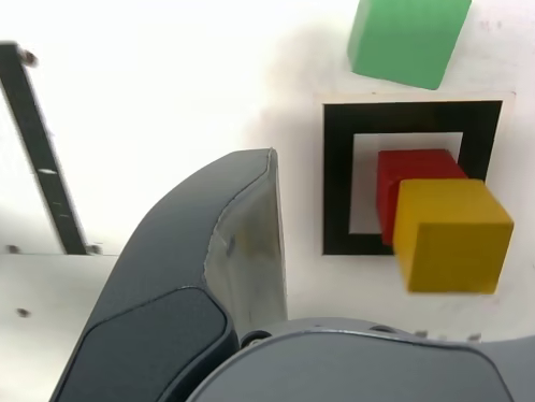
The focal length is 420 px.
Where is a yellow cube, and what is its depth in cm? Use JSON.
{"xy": [452, 228], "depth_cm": 17.7}
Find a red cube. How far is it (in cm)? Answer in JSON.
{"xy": [398, 164], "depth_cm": 22.9}
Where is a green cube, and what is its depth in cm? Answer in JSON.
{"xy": [407, 25], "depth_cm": 17.7}
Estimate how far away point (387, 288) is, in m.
0.298
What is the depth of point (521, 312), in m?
0.298
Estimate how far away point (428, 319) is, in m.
0.309
